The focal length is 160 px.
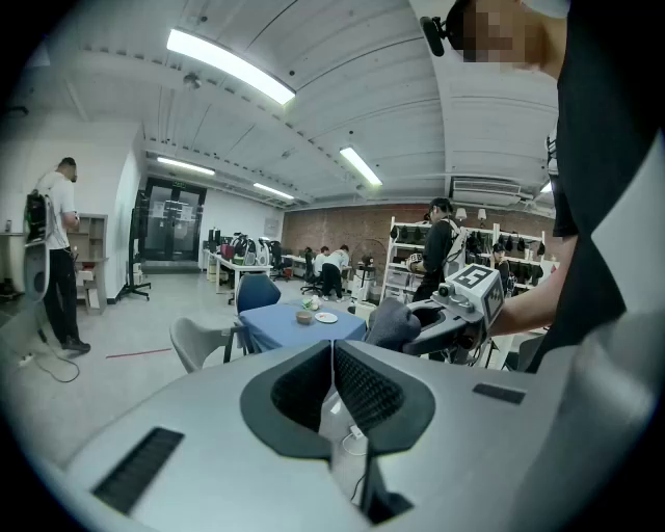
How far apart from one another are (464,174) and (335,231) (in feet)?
11.82

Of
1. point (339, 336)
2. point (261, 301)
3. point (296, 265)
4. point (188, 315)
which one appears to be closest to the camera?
point (339, 336)

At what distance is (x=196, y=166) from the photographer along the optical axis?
2.22 metres

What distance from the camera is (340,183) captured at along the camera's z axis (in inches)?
153.48

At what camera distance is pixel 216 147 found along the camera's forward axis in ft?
7.51

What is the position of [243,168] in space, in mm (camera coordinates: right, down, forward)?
(-2160, -2365, 3259)

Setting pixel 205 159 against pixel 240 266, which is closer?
pixel 240 266

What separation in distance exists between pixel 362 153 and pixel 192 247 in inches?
209.75

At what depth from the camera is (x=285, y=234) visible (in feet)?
20.06

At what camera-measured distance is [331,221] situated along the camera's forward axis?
16.058 ft

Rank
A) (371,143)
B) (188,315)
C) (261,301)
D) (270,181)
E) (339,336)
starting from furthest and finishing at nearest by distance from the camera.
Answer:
(270,181) > (371,143) > (188,315) > (261,301) > (339,336)

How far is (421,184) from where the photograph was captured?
313.3 centimetres

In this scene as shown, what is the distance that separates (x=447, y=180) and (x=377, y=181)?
4.500ft

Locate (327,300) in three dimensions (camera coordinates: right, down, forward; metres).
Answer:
(-0.077, 0.853, 3.611)

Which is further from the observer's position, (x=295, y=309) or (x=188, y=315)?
(x=188, y=315)

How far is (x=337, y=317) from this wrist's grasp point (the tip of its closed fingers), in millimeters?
1065

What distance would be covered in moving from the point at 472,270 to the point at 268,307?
1188 millimetres

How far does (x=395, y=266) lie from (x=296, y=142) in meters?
2.96

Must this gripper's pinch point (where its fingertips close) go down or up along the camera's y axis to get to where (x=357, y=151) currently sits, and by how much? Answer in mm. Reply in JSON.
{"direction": "up", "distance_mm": 2058}

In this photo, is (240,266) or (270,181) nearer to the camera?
(240,266)

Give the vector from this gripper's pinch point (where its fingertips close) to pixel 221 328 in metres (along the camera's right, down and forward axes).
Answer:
(-0.609, 0.303, 0.622)

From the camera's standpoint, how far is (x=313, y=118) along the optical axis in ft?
5.74

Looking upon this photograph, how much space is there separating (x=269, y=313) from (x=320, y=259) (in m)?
3.02

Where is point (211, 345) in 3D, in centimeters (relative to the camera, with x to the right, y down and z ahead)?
(-62.9, 42.8, 65.8)

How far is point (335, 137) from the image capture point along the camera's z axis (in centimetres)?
212.7

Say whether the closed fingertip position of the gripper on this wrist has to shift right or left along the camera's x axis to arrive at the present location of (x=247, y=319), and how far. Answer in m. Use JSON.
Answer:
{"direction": "left", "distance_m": 0.513}

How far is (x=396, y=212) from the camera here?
12.412 feet
